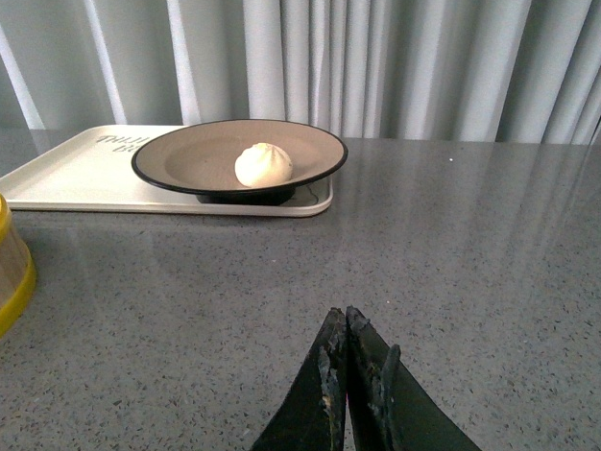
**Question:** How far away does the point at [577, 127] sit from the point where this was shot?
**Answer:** Around 59.1 centimeters.

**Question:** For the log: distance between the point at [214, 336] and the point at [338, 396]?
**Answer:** Around 19.8 centimeters.

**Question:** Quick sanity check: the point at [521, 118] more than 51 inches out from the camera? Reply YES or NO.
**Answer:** NO.

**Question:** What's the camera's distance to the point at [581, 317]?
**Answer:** Around 26.5 centimeters.

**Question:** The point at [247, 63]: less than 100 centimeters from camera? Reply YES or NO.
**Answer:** YES.

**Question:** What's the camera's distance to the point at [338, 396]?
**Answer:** Around 6.7 centimeters.

